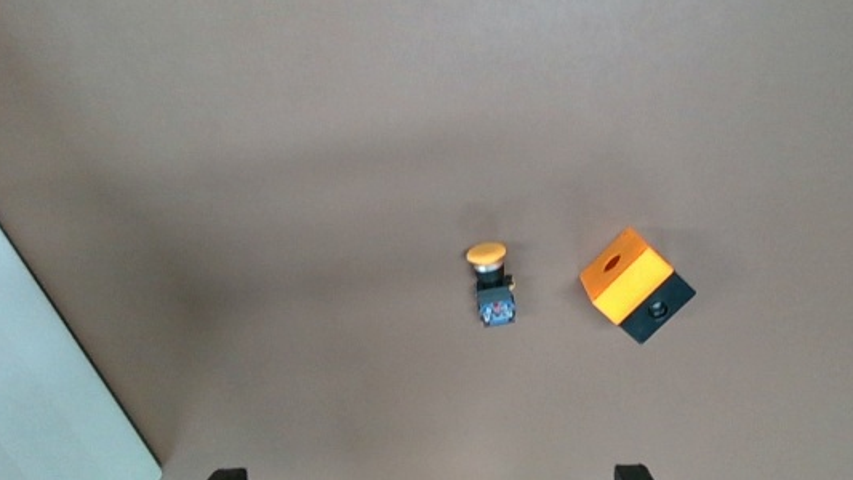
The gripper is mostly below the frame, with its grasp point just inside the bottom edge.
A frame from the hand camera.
**Question:** Project the fingertip-to-button vector onto the approach axis: how long is it?
**Answer:** about 0.446 m

